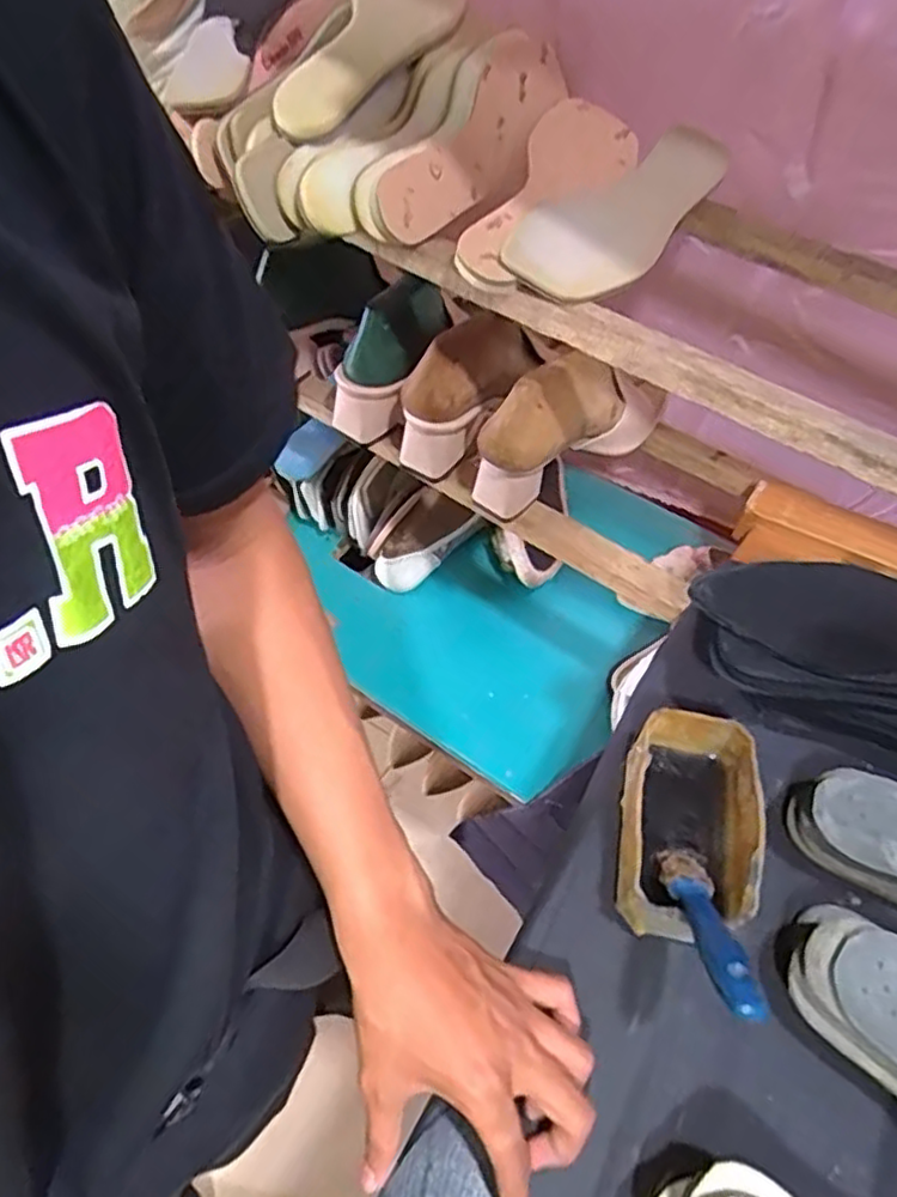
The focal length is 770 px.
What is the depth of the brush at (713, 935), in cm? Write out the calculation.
Edges: (670, 850), (757, 1022)
Physical size across the view ≈ 10.2 cm
Size in the image = √((757 - 670)² + (1022 - 850)²) = 193 px
Distance = focal length × physical size / size in the image = 770 × 10.2 / 193 = 40.7 cm
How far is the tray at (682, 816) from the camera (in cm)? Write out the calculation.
Edges: (697, 712), (682, 943)
Physical size across the view ≈ 14.7 cm
Size in the image = √((697 - 682)² + (943 - 712)²) = 231 px
Distance = focal length × physical size / size in the image = 770 × 14.7 / 231 = 49.0 cm
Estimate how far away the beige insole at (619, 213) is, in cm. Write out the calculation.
Edges: (514, 277), (727, 155)
Physical size across the view ≈ 18.4 cm
Size in the image = √((727 - 514)² + (277 - 155)²) = 245 px
Distance = focal length × physical size / size in the image = 770 × 18.4 / 245 = 57.8 cm
